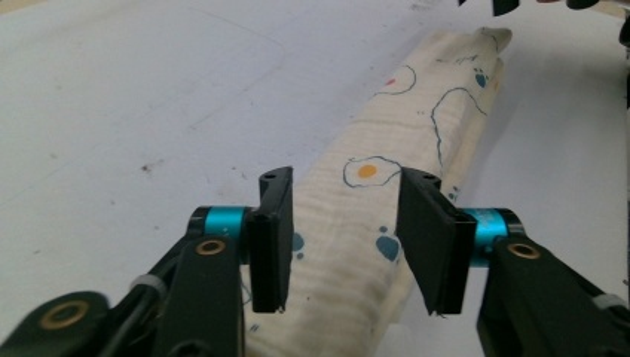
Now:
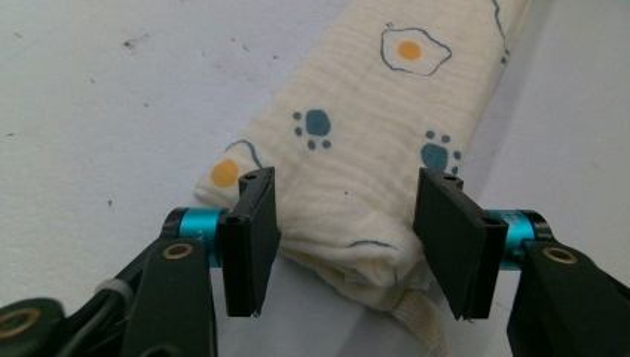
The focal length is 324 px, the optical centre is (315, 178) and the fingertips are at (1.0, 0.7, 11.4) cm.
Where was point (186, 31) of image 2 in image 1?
[195, 158]
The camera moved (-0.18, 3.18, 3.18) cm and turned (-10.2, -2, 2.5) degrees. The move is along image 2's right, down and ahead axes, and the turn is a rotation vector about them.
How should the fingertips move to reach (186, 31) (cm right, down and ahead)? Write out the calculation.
Same point in image 1: (195, 158)
Lens distortion: small
Corrected for the turn = (195, 158) rotated by (10.2, 2, -2.5) degrees = (203, 105)
Shift in y = 105 − 31 = 74 px
Pixels from centre = 105 − 178 = -73 px
Depth = (focal length × move down − pixels from centre × move ahead) / shift = (324 × 3.18 − (-73) × 3.18) / 74 = (1030.32 − (-232.14)) / 74 = 1262.46 / 74 = 17.1 cm
Right of the camera = (x − centre x) × depth / focal length = (186 − 315) × 17.1 / 324 = -6.8 cm
Down from the camera = (y − centre y) × depth / focal length = (31 − 178) × 17.1 / 324 = -7.8 cm
From the fingertips = (right, down, depth) − fingertips = (-6.8, -7.8, 17.1) − (1.0, 0.7, 11.4) = (-7.8, -8.5, 5.7) cm
Between the fingers? no
